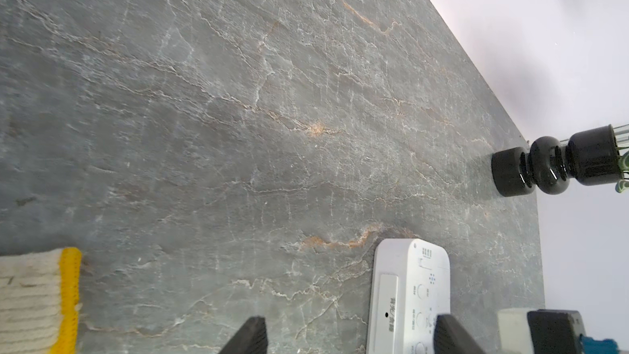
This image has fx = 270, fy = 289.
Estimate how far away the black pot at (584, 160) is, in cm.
46.3
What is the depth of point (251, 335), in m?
0.08
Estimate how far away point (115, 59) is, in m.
0.17
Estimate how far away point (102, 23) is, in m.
0.17
